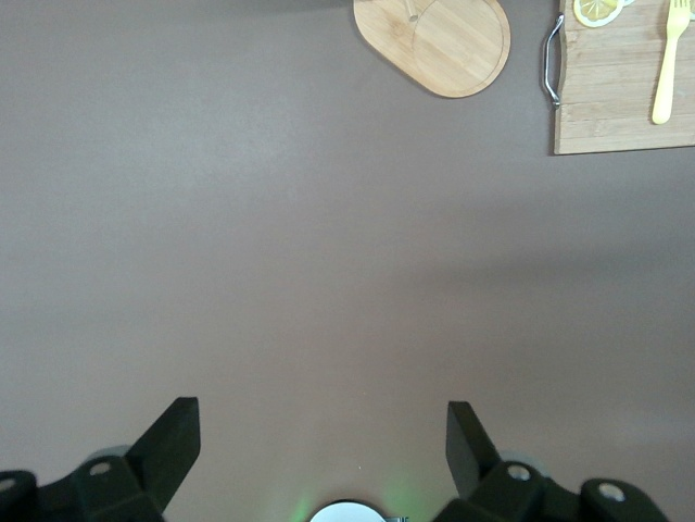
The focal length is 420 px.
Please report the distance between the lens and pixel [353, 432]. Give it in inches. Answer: Somewhere near 27 inches.
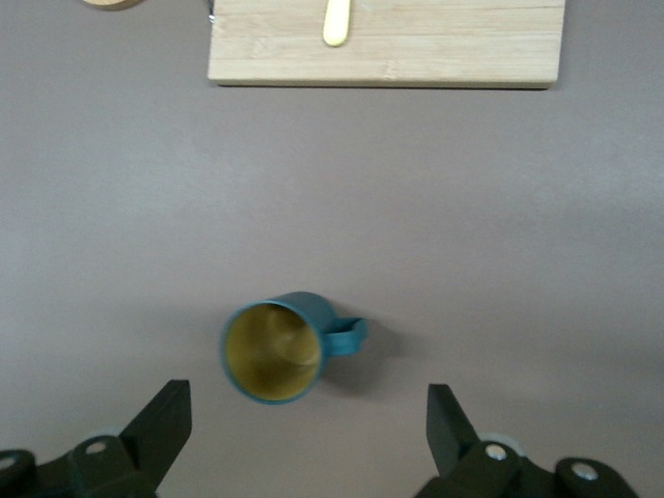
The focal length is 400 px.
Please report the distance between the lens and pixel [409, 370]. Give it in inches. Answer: Somewhere near 15 inches.
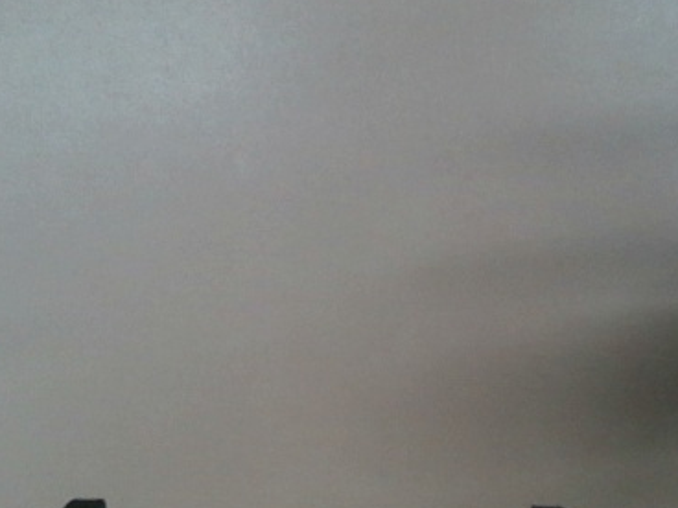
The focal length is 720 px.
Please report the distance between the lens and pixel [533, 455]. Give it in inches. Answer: Somewhere near 24 inches.
